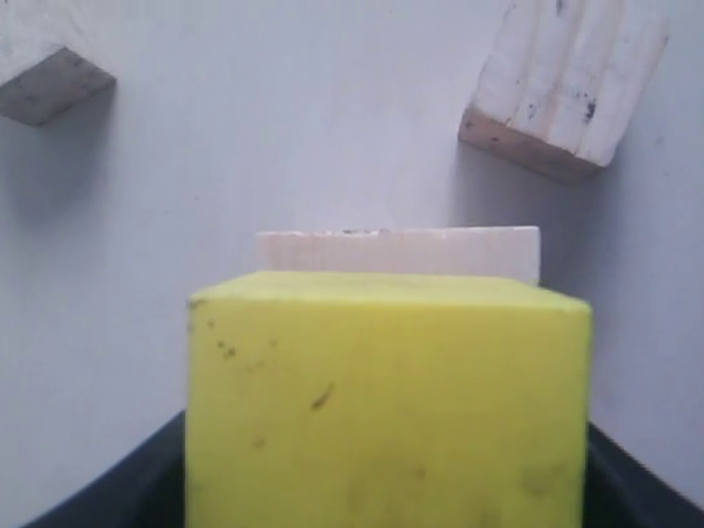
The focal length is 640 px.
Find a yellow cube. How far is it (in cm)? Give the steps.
Location: (384, 445)
Endpoints: (187, 449), (584, 449)
Size in pixels = 584 − 187 = 397 px
True size ≈ 5.5 cm
Distance = focal length × true size / size in pixels = 640 × 5.5 / 397 = 8.9 cm
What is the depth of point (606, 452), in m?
0.100
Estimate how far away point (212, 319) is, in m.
0.087
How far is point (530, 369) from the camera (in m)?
0.088
